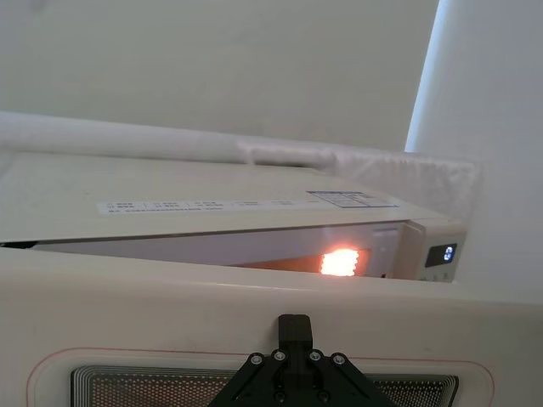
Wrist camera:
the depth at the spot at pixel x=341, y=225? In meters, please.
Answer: approximately 0.300 meters
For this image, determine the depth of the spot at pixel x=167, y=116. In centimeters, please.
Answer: approximately 56.2 centimeters
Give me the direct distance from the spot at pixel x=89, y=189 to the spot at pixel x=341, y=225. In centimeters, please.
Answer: approximately 21.6 centimeters
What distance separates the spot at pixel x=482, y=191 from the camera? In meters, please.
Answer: approximately 0.906 meters
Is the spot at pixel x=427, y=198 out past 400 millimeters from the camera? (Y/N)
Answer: Y
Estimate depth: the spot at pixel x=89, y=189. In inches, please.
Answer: approximately 11.0 inches
